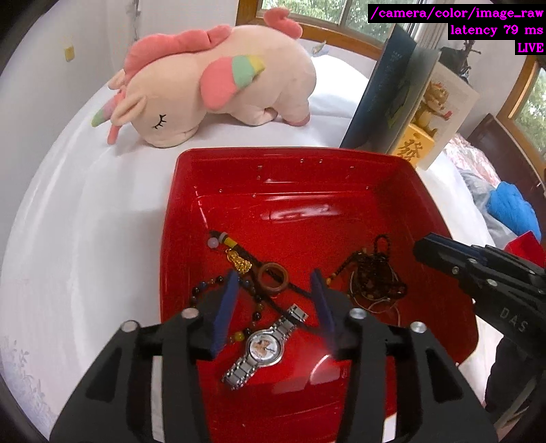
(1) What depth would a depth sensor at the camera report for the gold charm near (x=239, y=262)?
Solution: around 18.2 centimetres
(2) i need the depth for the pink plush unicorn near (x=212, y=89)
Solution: around 17.9 centimetres
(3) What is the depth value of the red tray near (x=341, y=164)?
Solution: around 20.8 centimetres
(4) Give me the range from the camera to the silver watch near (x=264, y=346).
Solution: around 14.5 centimetres
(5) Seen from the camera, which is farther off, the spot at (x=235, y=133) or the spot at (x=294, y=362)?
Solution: the spot at (x=235, y=133)
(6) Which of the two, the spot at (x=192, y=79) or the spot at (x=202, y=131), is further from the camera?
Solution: the spot at (x=202, y=131)
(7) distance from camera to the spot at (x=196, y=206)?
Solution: around 20.9 centimetres
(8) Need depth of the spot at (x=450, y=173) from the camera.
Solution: around 35.3 centimetres
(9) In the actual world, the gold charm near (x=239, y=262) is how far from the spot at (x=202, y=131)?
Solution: around 21.1 centimetres
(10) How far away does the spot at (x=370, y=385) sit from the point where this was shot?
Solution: around 4.2 centimetres
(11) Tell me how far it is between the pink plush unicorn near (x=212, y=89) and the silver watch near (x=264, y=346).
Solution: around 24.6 centimetres
